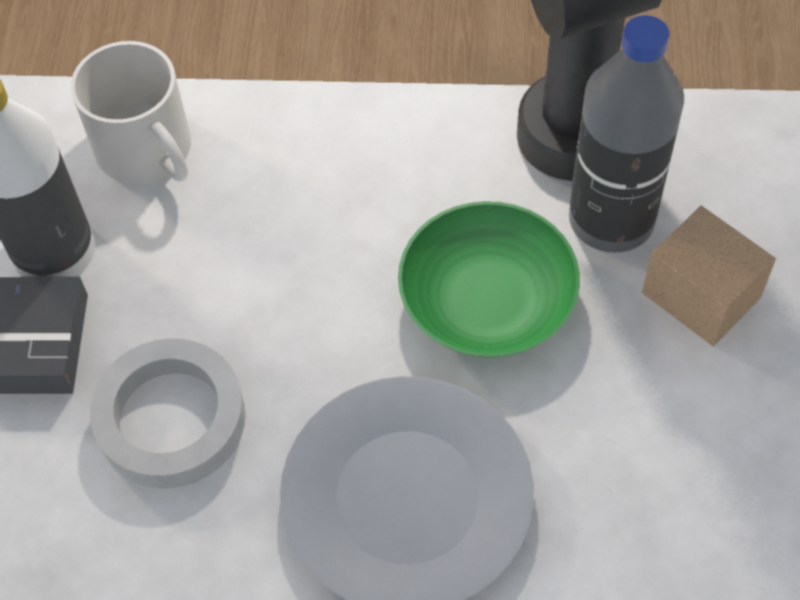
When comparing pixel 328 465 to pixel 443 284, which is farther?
pixel 443 284

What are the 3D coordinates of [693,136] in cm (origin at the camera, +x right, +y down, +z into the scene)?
(24.2, -13.5, 113.7)

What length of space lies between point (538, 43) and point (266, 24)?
42.6 centimetres

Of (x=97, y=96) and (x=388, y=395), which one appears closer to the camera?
(x=388, y=395)

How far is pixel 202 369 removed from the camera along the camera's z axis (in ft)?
3.323

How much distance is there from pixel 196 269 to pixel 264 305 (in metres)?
0.065

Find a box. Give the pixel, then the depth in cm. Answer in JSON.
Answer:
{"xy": [707, 275], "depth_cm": 100.1}

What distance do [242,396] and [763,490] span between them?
1.248 ft

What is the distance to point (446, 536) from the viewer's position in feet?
3.158

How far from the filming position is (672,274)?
1010 mm

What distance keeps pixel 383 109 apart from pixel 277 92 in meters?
0.093

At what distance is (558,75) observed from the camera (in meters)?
1.042

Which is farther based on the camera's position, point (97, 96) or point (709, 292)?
point (97, 96)

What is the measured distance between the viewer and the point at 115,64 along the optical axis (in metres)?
1.115

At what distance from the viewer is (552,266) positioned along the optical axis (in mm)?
1060

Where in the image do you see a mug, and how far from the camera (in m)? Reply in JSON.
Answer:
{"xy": [130, 94], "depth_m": 1.150}

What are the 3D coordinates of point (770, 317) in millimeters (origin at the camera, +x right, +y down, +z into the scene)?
(282, 13, 1048)

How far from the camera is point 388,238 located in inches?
43.08

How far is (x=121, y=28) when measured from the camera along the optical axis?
216.9 centimetres
